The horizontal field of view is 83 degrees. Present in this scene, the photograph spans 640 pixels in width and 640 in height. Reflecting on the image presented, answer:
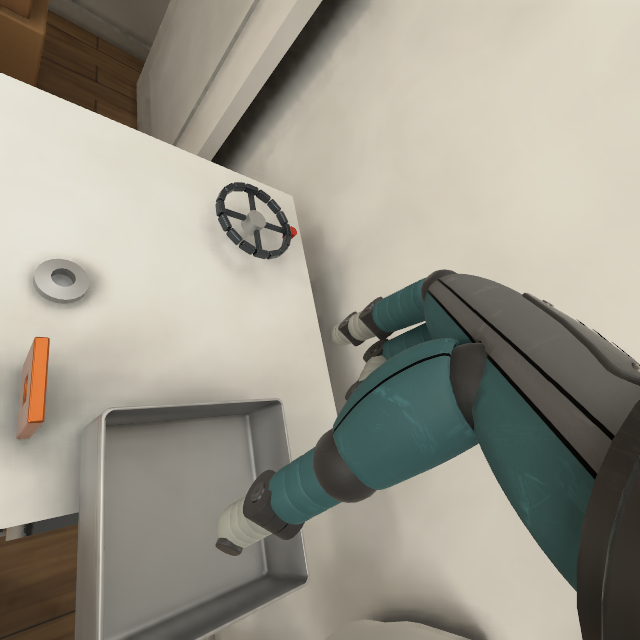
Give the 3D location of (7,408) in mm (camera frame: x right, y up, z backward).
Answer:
(-323, -91, -375)

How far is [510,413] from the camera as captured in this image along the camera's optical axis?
0.061m

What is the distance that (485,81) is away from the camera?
26.81 inches

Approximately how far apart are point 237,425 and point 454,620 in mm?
512

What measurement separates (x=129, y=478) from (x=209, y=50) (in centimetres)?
134.4

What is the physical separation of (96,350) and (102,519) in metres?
0.209

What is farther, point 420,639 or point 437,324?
point 420,639

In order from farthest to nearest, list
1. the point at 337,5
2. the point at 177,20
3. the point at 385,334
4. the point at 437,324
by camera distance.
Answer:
the point at 177,20, the point at 337,5, the point at 385,334, the point at 437,324

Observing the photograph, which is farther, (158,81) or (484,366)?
(158,81)

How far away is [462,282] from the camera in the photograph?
9.9 cm

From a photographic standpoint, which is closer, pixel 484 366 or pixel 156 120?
pixel 484 366

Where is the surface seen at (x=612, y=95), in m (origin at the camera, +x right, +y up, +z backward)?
(0.430, 0.330, -0.534)

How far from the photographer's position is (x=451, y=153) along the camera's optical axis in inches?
28.27

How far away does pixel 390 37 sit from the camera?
0.868 meters

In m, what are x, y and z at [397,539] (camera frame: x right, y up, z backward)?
(0.154, -0.435, -0.720)

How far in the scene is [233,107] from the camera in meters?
1.095

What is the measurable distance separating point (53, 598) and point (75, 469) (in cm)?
99.5

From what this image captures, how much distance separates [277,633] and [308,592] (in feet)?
0.622

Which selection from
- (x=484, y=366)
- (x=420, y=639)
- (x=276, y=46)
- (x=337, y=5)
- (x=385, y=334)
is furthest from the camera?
(x=337, y=5)

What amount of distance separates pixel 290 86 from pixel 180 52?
60.3 centimetres

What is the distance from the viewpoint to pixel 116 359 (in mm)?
463

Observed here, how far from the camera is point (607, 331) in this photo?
0.511 meters

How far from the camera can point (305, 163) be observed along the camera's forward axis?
1.063m
